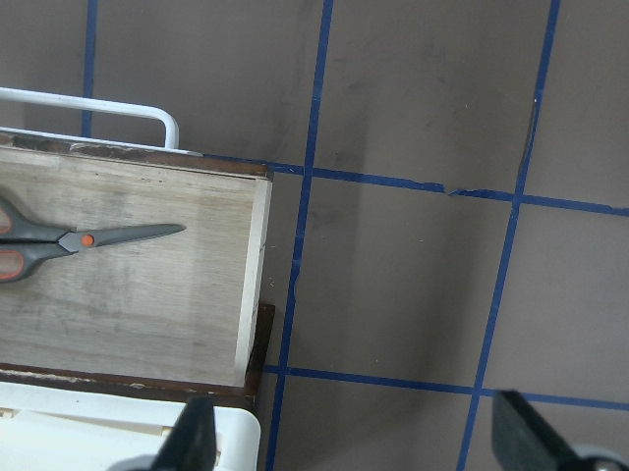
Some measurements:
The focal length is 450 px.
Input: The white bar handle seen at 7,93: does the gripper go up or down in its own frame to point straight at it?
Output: up
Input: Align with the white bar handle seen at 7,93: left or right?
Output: left
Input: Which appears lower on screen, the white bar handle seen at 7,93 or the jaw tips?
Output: the jaw tips
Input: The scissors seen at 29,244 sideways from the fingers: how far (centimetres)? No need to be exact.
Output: left: 25 centimetres
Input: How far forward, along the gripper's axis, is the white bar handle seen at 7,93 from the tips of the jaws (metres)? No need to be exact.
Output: 0.20 metres
